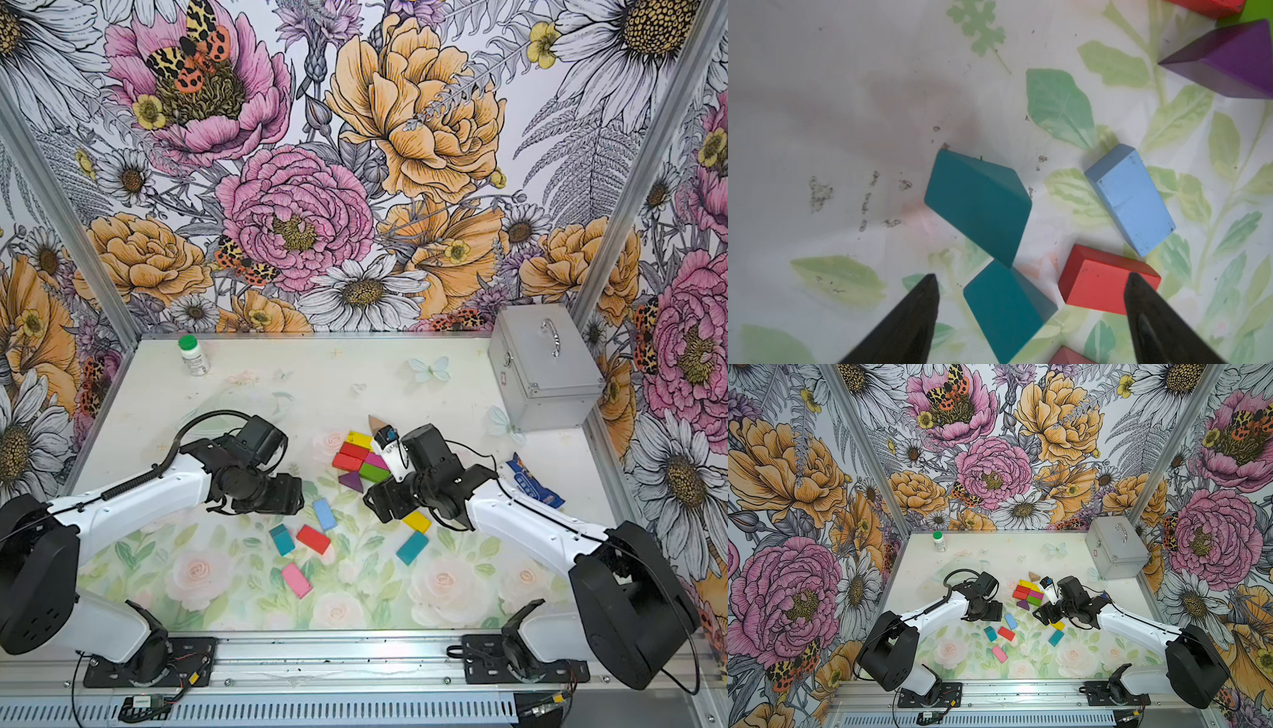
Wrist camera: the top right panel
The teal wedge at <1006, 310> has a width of 43 millimetres.
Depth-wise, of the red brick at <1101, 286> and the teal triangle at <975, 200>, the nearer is the teal triangle.
